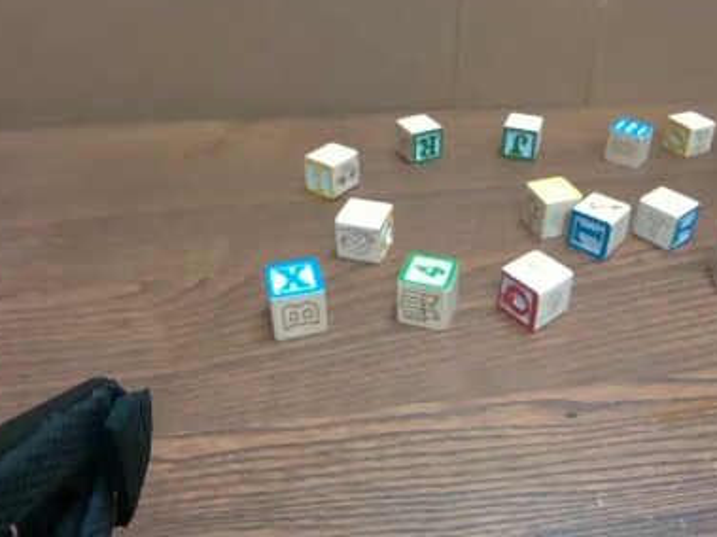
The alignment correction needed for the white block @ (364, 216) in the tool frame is 4.1 cm to the left and 11.5 cm down.
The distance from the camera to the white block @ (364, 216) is 40.1 cm.
